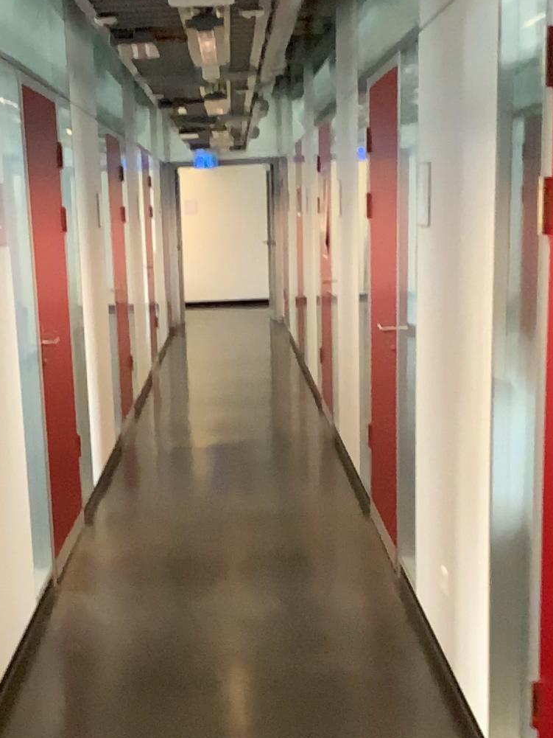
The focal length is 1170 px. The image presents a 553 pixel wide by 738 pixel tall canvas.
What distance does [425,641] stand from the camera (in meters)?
4.32

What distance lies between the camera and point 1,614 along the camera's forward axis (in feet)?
12.9

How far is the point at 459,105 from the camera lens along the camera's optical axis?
341 centimetres

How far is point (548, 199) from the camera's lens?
99.2 inches

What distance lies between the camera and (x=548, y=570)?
2.63m

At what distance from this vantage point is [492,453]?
3.18 meters

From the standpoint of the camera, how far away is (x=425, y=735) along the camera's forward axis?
3535mm

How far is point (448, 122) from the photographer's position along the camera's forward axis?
351 centimetres

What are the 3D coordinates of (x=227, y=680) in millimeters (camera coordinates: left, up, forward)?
(166, -1069, 3959)

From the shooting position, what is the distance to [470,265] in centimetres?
339
